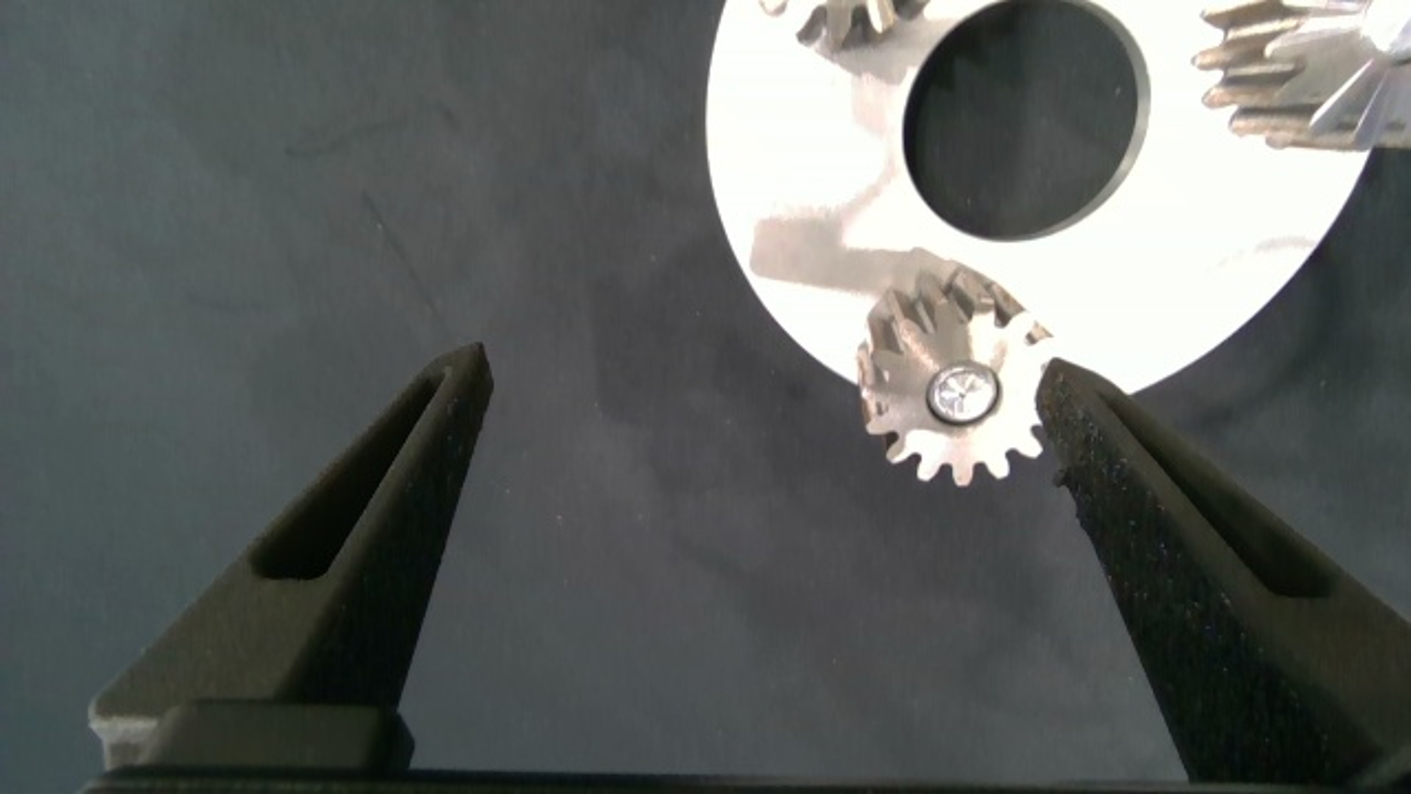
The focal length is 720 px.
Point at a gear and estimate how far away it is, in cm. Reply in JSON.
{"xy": [957, 349], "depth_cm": 14.7}
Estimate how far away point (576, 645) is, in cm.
23.4
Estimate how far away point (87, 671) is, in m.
0.274
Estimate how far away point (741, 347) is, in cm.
18.8
